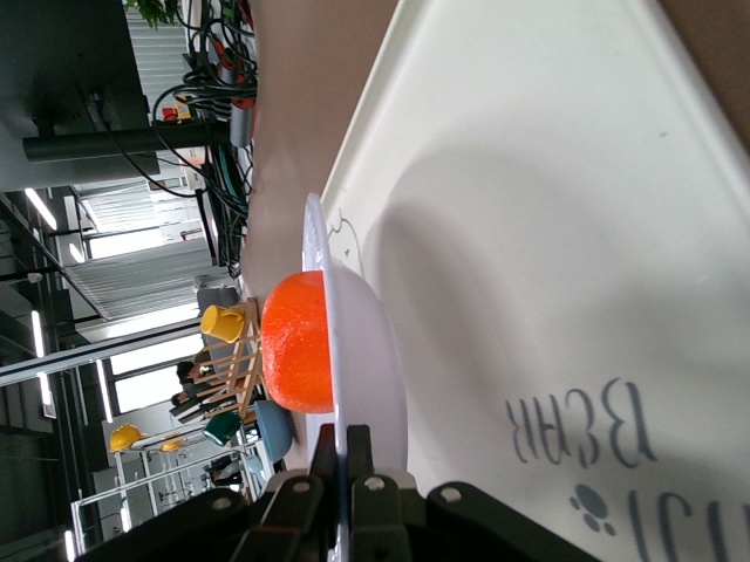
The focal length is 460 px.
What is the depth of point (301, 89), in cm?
40.0
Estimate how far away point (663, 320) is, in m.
0.132
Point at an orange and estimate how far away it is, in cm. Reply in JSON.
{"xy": [293, 321], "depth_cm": 19.6}
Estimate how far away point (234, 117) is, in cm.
64.4
